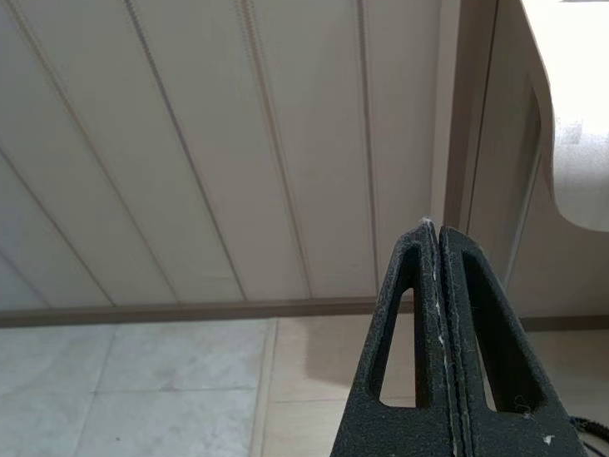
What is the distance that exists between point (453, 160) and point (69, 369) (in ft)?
2.87

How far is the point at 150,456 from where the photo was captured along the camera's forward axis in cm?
100.6

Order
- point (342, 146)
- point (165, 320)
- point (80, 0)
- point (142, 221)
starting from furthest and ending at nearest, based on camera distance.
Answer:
point (165, 320) → point (142, 221) → point (342, 146) → point (80, 0)

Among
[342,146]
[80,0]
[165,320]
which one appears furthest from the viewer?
[165,320]

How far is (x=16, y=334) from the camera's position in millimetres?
1226

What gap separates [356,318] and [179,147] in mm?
497

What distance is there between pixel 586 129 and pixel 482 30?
0.33 m

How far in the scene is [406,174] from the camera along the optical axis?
812 mm

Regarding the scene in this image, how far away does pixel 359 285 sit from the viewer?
1064mm

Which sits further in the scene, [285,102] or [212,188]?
[212,188]

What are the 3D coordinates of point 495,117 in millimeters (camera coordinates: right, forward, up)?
(241, 658, 140)

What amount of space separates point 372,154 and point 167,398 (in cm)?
62.6

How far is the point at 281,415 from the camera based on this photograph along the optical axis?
3.311 ft

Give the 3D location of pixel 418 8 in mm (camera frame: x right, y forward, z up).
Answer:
(130, 607, 246)

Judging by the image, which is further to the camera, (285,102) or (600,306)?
(600,306)

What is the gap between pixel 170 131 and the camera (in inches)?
31.15

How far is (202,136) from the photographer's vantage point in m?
0.79

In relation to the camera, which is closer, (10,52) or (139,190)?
(10,52)

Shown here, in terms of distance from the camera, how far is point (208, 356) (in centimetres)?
110.1

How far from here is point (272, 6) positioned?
62.8 centimetres

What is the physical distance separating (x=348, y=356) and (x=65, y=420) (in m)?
0.55

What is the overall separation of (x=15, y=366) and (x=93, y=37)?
778 mm

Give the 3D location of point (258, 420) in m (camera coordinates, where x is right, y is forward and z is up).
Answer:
(-0.081, 1.004, -0.355)
